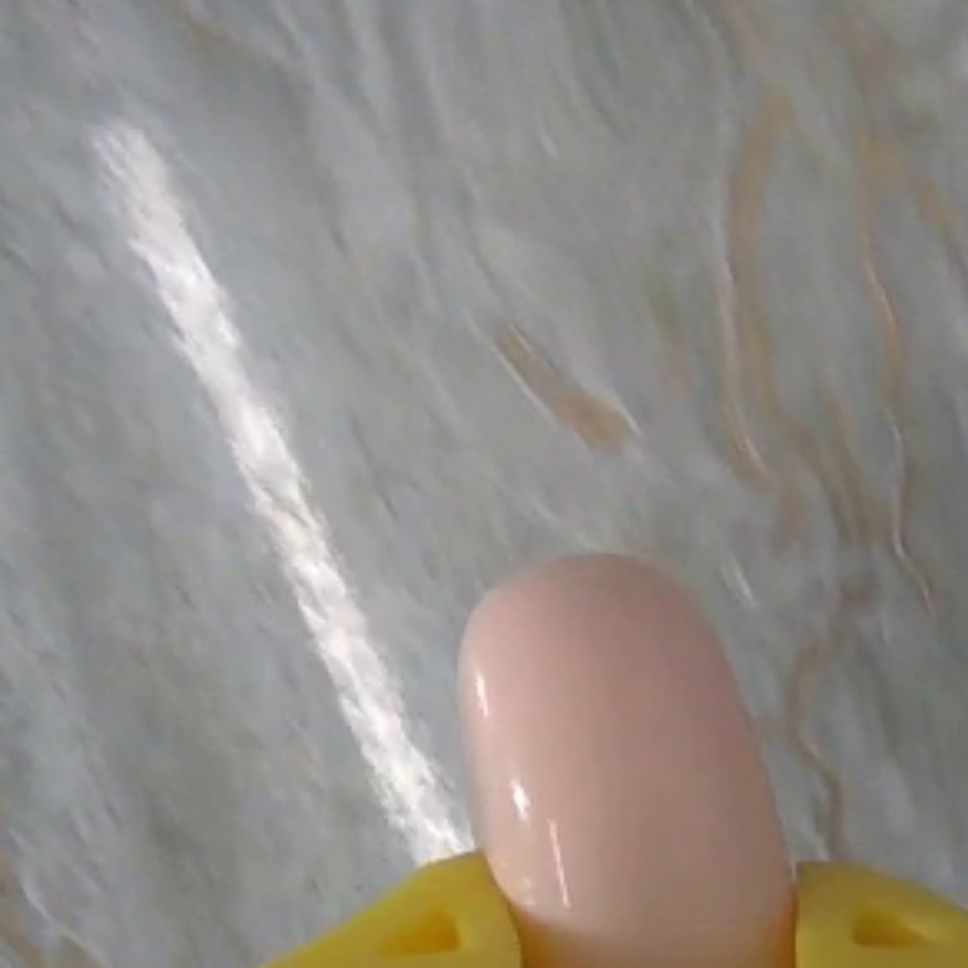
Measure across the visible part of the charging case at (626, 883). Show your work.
Actual size ≈ 1.9 cm
Opposite edges: (511, 909), (786, 848)
Size in pixels = √((786 − 511)² + (909 − 848)²) = 282 px
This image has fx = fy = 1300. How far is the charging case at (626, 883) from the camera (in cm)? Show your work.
Depth = focal length × actual size ÷ size in pixels = 1300 × 1.9 ÷ 282 = 8.8 cm
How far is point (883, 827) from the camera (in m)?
0.17
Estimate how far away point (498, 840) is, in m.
0.09
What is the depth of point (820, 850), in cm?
17.2
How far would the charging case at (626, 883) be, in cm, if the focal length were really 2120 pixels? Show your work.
Depth = focal length × actual size ÷ size in pixels = 2120 × 1.9 ÷ 282 = 14.3 cm
